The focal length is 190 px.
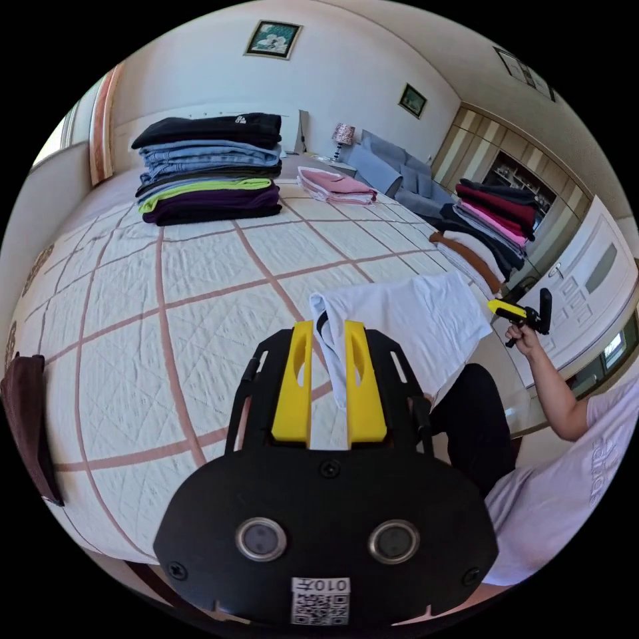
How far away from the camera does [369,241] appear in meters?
0.470

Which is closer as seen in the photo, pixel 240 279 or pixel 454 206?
pixel 240 279

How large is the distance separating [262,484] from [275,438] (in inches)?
0.81

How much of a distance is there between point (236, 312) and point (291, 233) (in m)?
0.251

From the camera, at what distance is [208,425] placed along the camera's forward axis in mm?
156

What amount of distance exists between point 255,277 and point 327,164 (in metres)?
1.882

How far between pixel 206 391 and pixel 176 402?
1.53 inches

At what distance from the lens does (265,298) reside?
0.885 ft

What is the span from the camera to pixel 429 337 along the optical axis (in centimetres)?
31.9

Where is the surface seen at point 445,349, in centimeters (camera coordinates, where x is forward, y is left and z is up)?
(32.2, -24.4, -4.7)

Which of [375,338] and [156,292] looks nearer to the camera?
[375,338]

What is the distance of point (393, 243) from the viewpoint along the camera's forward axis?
51.1 centimetres

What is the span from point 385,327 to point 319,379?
0.145 metres

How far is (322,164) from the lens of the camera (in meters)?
1.169

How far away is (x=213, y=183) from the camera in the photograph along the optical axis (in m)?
0.327

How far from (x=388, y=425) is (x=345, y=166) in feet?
7.691

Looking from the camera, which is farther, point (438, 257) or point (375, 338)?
point (438, 257)

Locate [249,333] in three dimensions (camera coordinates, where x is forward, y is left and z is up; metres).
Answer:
(0.231, 0.094, -0.010)

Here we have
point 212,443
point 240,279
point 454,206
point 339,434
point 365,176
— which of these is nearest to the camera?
point 212,443

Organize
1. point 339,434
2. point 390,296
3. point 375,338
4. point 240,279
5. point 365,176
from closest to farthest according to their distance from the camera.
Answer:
point 375,338, point 339,434, point 240,279, point 390,296, point 365,176

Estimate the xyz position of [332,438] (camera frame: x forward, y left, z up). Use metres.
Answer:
(0.190, -0.011, -0.128)

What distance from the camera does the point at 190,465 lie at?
12.6 centimetres

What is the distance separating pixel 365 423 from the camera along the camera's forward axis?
6.5 centimetres
